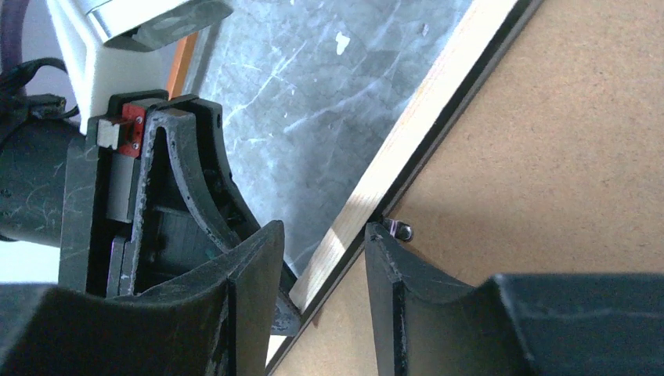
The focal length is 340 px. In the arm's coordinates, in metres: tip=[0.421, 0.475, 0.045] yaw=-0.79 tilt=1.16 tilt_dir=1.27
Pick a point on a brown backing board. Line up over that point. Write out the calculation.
Brown backing board: pixel (533, 197)
Going straight down, the gripper lands at: (342, 228)
Gap right in the picture ≈ 0.077 m
Gap up in the picture ≈ 0.012 m
Picture right, in the arm's axes = (cos(yaw), sin(yaw)) = (cos(-0.79), sin(-0.79)) = (0.704, -0.710)
Picture up, in the arm's axes = (-sin(yaw), cos(yaw)) = (0.710, 0.704)
Move = gap right × picture right + gap up × picture up = 0.077 × (0.704, -0.710) + 0.012 × (0.710, 0.704) = (0.063, -0.046) m
New position = tip + move = (0.421, 0.475) + (0.063, -0.046) = (0.484, 0.429) m
Length of the move = √(0.063² + (-0.046)²) = 0.078 m
Lined up already (within 0.02 m)? 0.078 ≥ 0.02, so no
